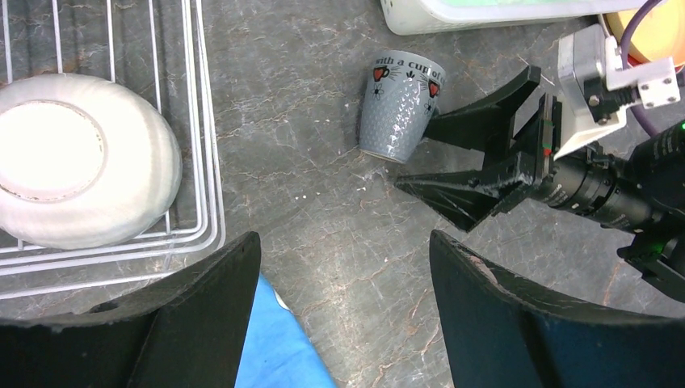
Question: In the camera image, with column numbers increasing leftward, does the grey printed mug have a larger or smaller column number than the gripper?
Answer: smaller

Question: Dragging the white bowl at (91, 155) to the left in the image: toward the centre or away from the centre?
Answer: away from the centre

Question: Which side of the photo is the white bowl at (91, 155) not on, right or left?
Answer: right

